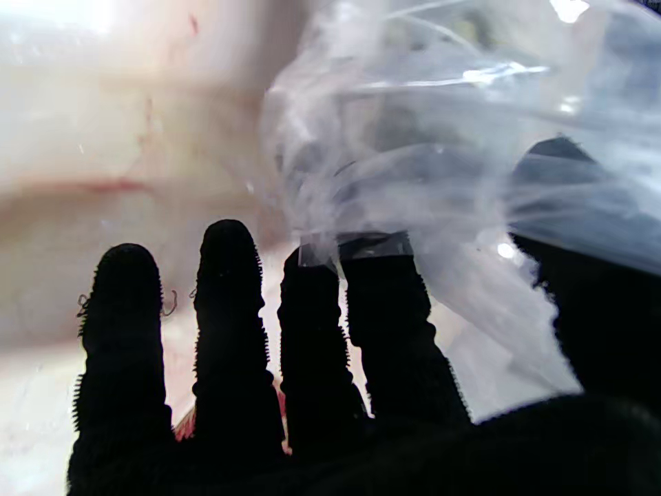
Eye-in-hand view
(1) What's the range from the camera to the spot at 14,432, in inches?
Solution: 6.0 inches.
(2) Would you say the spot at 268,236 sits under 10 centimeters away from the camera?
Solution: No.
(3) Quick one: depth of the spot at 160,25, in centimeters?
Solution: 14.4 centimeters.
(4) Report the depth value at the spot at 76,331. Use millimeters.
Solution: 159 millimeters.
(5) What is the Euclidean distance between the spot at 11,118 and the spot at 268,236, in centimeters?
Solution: 14.2 centimeters.
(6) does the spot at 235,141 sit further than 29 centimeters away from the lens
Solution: No.
